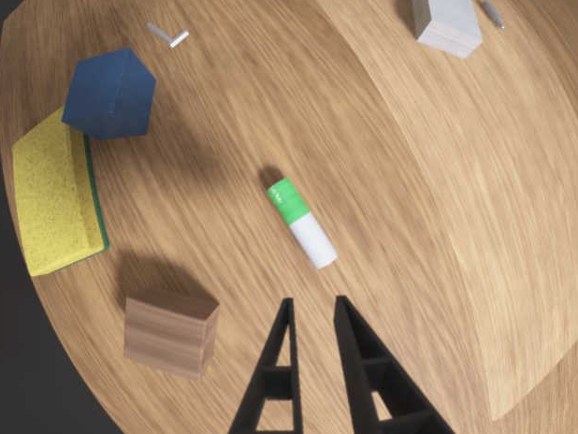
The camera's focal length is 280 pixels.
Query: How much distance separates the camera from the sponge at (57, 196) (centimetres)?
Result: 12.7 centimetres
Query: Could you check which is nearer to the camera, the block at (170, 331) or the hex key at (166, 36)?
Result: the block
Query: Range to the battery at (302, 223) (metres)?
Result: 0.141 metres
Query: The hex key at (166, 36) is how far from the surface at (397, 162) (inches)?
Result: 7.1 inches
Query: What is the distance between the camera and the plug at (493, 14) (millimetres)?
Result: 158 millimetres
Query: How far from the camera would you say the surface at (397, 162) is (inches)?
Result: 6.2 inches
